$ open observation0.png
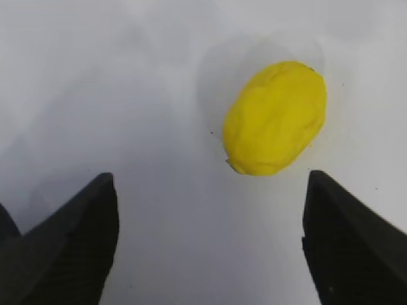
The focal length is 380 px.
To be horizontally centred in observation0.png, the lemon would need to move left.
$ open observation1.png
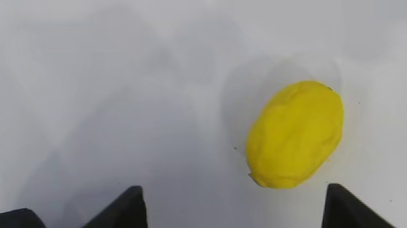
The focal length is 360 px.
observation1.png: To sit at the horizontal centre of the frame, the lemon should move left.
